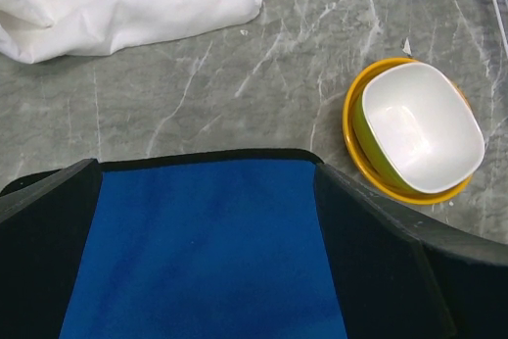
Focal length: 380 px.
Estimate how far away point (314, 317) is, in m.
0.308
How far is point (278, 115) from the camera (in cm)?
35.3
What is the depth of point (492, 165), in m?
0.383
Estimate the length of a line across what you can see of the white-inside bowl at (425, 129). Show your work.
Real size ~ 10.4 cm
Opposite edges: (389, 70), (458, 182)
Apparent size = sqrt((458 - 389)**2 + (182 - 70)**2) = 132 px
